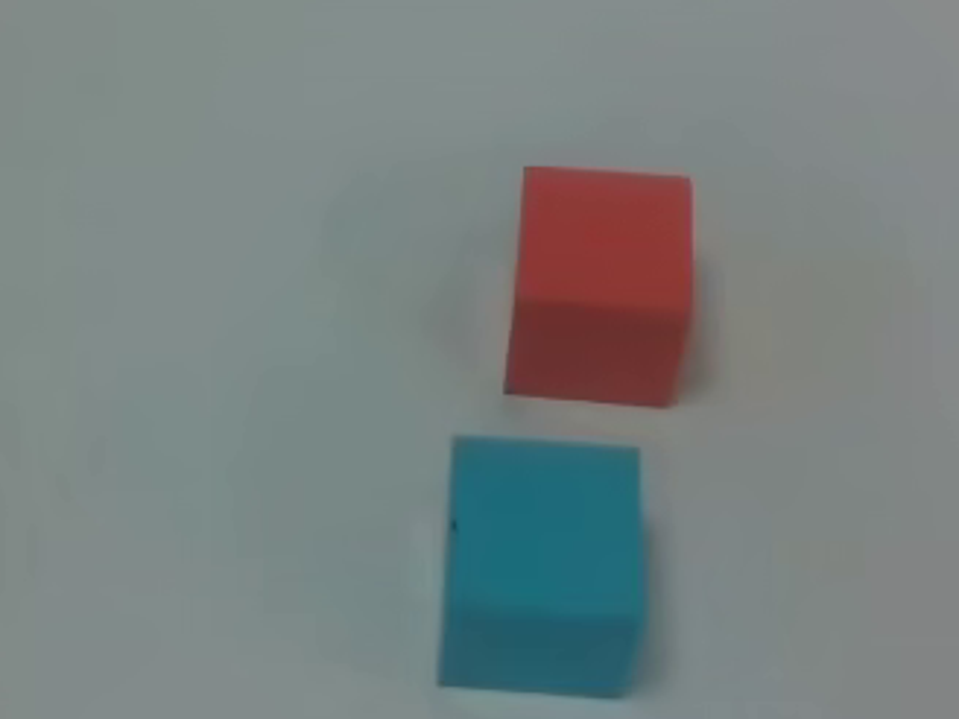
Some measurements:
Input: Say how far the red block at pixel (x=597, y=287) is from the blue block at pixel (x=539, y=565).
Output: 69 mm
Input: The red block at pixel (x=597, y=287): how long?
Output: 54 mm
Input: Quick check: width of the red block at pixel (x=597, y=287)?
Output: 38 mm
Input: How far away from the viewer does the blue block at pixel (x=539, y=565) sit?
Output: 349 mm
